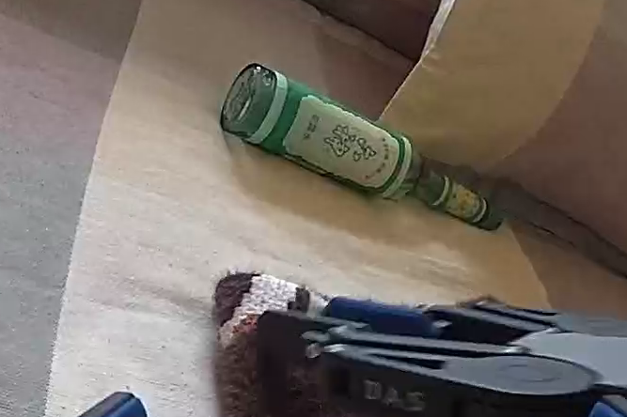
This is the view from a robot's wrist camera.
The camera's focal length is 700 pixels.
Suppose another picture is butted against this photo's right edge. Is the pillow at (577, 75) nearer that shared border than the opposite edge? yes
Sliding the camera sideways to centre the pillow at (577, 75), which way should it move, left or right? right
